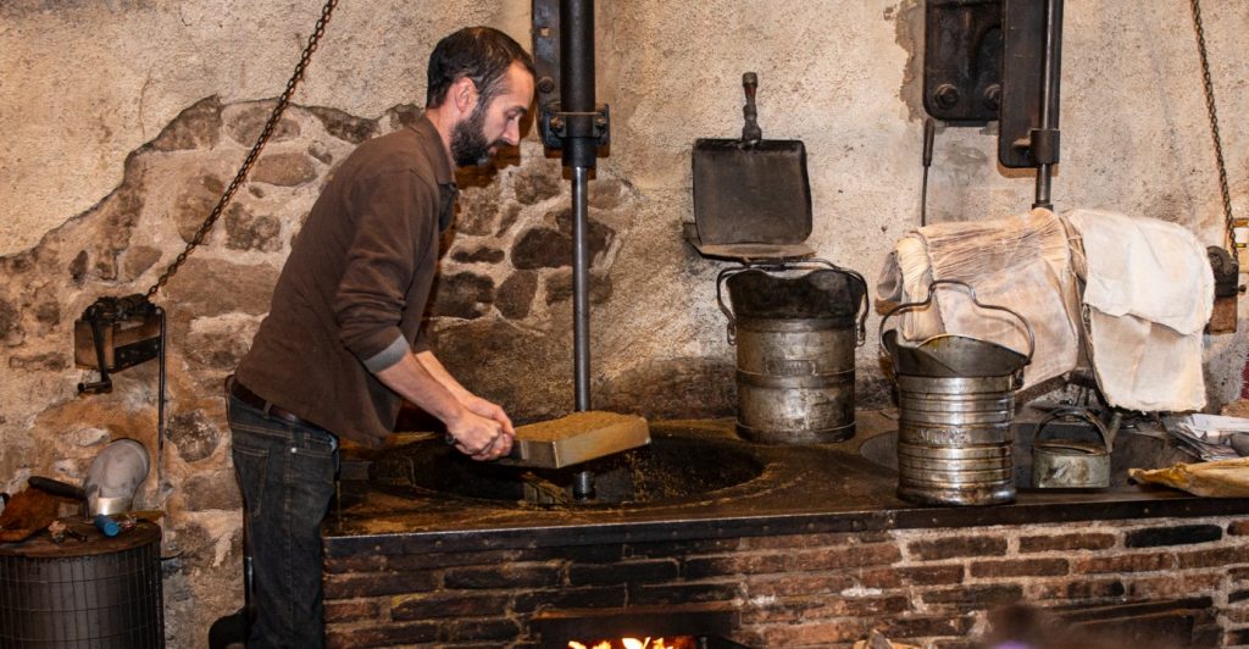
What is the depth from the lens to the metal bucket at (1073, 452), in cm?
400.8
